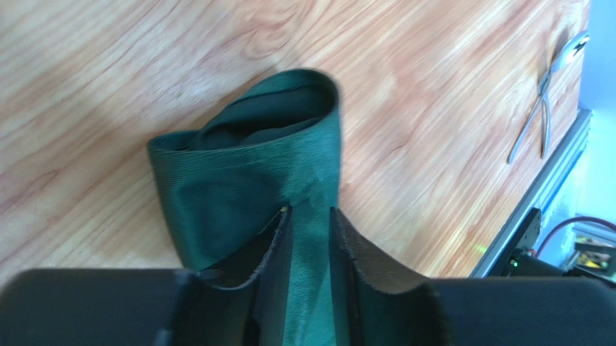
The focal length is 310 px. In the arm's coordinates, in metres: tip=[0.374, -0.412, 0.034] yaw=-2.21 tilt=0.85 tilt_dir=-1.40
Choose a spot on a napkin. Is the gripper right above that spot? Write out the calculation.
Napkin: pixel (246, 180)
Where the gripper would land: (310, 215)
Error right in the image ~ -0.033 m
Error up in the image ~ 0.025 m
Image right, in the arm's axes = (cos(yaw), sin(yaw)) = (cos(-2.21), sin(-2.21)) = (-0.597, -0.803)
Image up, in the arm's axes = (-sin(yaw), cos(yaw)) = (0.803, -0.597)
Move = error right * image right + error up * image up = -0.033 * (-0.597, -0.803) + 0.025 * (0.803, -0.597) = (0.040, 0.012) m
Goal = tip + move = (0.374, -0.412) + (0.040, 0.012) = (0.414, -0.400) m
Length of the move = sqrt(0.040**2 + 0.012**2) = 0.042 m
Lined up (within 0.02 m)? 0.042 >= 0.02, so no
